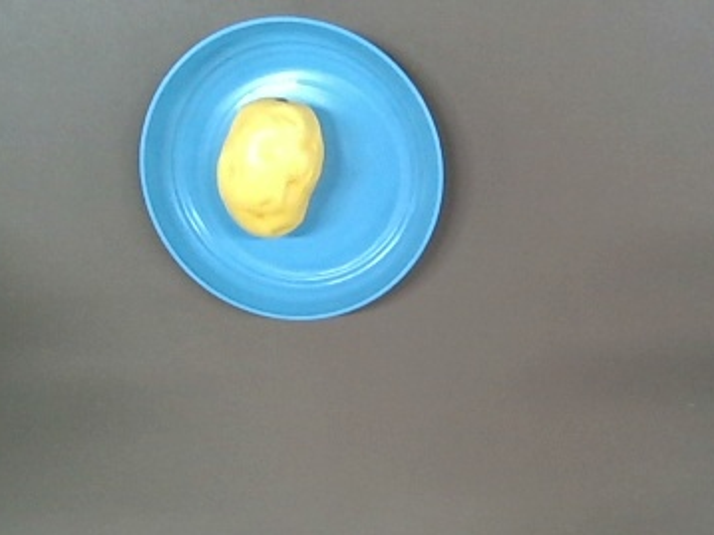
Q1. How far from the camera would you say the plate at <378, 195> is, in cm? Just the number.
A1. 54

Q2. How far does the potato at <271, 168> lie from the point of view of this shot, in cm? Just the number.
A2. 49

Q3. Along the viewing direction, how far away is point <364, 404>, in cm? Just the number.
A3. 58

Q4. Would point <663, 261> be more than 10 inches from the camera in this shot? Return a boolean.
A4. true

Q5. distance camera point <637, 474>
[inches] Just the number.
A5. 22

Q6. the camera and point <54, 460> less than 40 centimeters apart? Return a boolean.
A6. false

